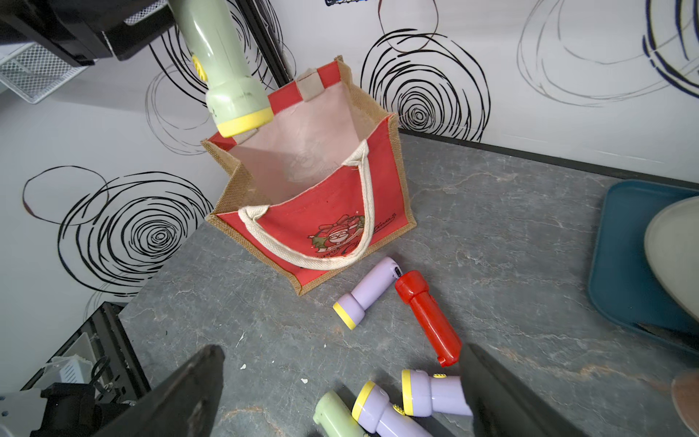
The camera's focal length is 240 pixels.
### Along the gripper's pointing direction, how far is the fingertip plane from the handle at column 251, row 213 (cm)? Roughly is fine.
17 cm

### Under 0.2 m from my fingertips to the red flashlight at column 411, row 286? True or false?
false

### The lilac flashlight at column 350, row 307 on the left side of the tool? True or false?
false

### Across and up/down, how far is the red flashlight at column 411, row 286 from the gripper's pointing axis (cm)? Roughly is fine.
10 cm right and 16 cm down

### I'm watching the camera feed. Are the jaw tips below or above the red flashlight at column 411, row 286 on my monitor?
below

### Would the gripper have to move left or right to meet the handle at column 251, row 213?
left

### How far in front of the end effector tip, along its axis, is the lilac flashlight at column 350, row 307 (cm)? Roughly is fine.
21 cm

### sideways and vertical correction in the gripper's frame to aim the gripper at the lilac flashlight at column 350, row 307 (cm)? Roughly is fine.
1 cm right and 19 cm down

